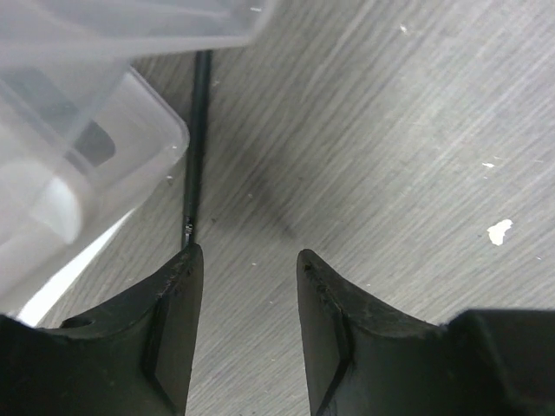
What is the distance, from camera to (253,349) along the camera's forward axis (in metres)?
0.188

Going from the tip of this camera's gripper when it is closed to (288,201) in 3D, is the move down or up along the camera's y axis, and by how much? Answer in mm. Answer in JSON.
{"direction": "up", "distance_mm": 21}

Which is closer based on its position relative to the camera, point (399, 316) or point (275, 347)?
point (399, 316)

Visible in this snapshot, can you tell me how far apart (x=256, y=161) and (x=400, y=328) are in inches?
3.67

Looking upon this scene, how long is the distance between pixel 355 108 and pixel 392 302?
0.085 m

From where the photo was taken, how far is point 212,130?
0.477 ft

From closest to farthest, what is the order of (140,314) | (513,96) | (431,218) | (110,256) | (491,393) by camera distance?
(491,393), (140,314), (513,96), (431,218), (110,256)

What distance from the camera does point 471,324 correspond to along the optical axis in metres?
0.036

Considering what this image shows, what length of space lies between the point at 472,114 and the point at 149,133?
4.55 inches

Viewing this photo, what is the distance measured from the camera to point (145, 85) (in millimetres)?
140

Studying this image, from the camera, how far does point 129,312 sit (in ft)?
0.256

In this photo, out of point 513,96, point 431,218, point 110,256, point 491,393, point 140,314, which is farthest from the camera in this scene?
point 110,256

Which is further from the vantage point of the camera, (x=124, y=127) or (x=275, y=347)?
(x=275, y=347)

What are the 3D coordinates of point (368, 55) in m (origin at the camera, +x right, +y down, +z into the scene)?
(0.030, -0.051, 0.128)

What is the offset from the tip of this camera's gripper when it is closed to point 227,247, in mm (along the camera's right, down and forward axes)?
(-10, -1, 17)

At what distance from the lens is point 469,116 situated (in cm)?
13.1

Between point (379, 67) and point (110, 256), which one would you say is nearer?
point (379, 67)

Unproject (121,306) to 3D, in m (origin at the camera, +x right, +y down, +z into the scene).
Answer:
(-0.035, 0.022, 0.083)

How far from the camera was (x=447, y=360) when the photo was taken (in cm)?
4.0

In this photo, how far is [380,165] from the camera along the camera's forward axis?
0.142 meters

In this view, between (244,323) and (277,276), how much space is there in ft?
0.110

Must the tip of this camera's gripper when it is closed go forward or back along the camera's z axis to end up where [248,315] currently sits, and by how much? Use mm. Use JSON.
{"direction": "forward", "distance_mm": 31}

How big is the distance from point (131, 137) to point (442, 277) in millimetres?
136

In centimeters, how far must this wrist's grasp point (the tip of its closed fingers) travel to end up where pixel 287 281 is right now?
2.9

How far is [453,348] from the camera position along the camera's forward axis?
0.129 ft

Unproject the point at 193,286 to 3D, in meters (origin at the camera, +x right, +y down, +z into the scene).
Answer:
(-0.028, 0.026, 0.122)
